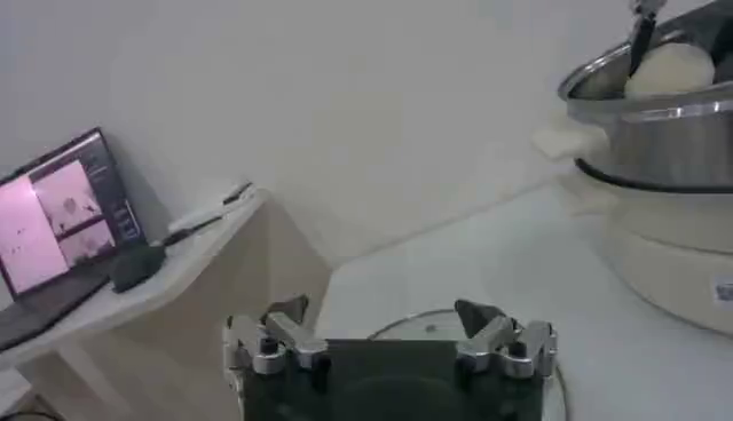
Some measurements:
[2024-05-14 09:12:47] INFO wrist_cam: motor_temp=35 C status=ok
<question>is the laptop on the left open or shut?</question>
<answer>The laptop is open.</answer>
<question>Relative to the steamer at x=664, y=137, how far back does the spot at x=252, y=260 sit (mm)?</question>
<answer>Approximately 552 mm.</answer>
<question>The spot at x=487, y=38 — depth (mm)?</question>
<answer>Approximately 616 mm.</answer>
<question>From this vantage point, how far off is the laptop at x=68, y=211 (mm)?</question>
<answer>Approximately 770 mm.</answer>
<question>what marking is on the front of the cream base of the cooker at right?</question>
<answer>a small label with a dark square code</answer>
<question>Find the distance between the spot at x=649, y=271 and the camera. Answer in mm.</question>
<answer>Approximately 352 mm.</answer>
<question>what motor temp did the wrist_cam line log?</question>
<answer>The logged motor temp was 35 C.</answer>
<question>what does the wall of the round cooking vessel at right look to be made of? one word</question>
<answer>Metal</answer>
